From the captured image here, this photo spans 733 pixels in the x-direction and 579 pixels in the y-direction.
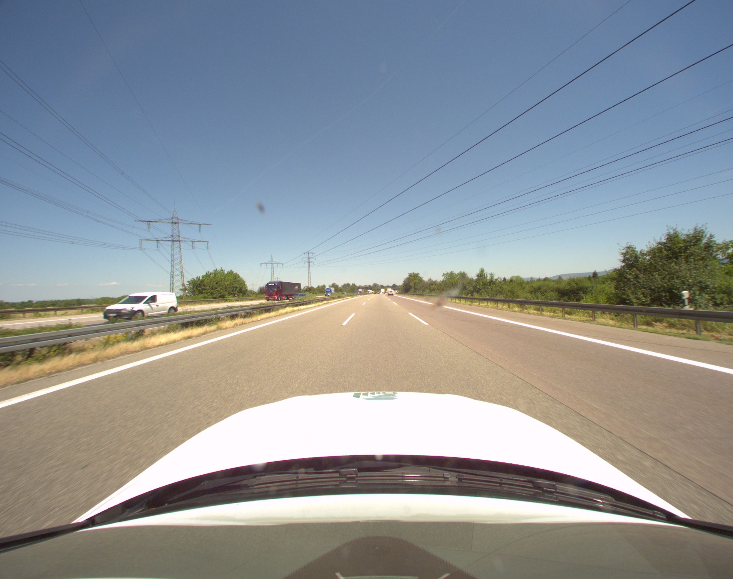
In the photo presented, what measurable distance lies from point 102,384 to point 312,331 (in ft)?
20.6

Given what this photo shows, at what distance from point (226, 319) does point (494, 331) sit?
41.9 feet

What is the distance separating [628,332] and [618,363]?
5.04 meters

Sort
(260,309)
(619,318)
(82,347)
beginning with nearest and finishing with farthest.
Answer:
(82,347)
(619,318)
(260,309)

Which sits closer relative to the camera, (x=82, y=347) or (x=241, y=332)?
(x=82, y=347)

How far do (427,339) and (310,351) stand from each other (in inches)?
140

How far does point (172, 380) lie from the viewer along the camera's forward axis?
4.87m

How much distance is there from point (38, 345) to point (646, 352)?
14.0 m

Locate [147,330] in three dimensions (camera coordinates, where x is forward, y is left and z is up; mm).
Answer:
(9407, 7683, -1424)

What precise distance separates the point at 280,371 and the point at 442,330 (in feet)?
22.3

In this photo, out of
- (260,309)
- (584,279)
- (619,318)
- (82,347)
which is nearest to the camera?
(82,347)

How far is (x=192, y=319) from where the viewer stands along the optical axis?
37.6ft

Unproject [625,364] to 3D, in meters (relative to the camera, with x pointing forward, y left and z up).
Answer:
(5.31, -4.93, -1.46)

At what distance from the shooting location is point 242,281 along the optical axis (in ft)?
205

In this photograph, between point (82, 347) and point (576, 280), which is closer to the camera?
point (82, 347)

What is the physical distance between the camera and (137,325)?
886cm

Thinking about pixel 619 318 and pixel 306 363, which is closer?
pixel 306 363

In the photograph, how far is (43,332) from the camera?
6382 millimetres

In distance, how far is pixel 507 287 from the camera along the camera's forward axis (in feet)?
93.8

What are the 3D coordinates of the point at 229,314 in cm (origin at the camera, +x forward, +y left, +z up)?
(1446, 749, -141)

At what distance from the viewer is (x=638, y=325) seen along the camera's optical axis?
10.5m

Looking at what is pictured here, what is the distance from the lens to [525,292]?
27.6m

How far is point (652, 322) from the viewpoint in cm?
1135
